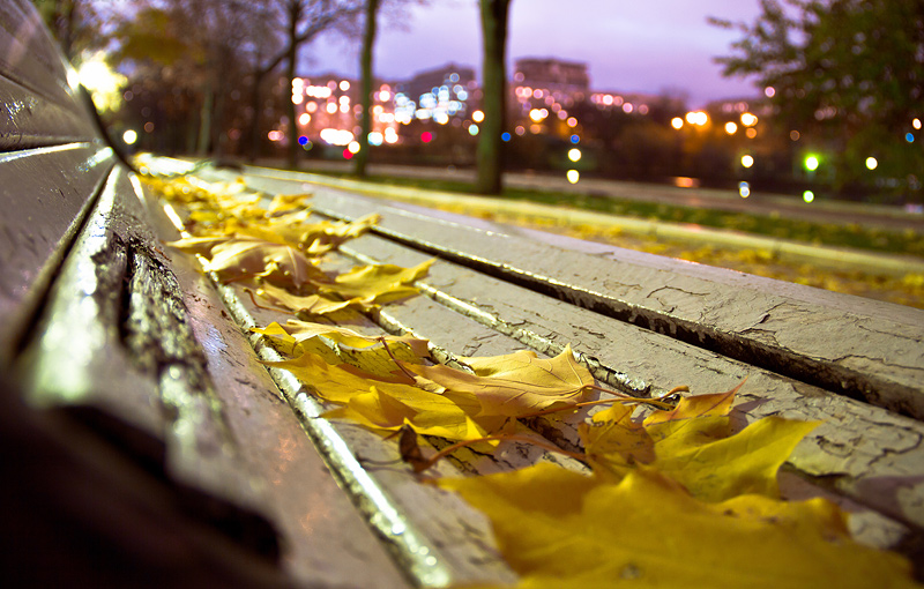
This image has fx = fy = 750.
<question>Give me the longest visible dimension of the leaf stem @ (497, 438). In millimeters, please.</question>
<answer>75 millimeters</answer>
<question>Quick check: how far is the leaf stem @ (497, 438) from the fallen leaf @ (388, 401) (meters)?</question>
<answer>0.057 meters</answer>
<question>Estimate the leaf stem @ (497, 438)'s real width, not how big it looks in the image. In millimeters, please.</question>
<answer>2 millimeters</answer>
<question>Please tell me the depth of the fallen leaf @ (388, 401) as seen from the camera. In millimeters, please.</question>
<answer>365 millimeters</answer>
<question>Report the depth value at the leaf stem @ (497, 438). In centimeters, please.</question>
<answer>34.6 centimeters</answer>
